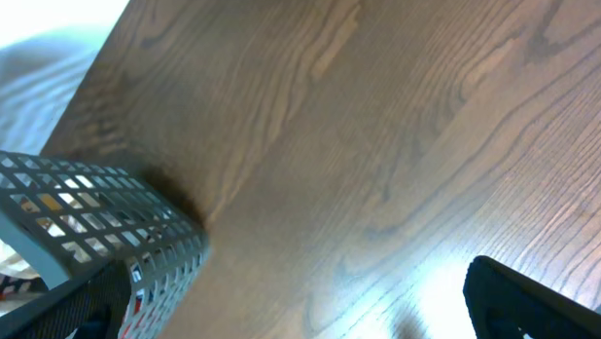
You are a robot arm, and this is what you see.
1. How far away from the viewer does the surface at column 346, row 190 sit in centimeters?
44.7
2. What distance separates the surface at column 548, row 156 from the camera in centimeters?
38.8
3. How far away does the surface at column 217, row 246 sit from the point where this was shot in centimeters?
49.5
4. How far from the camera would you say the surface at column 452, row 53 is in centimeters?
41.2
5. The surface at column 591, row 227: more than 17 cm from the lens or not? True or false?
true
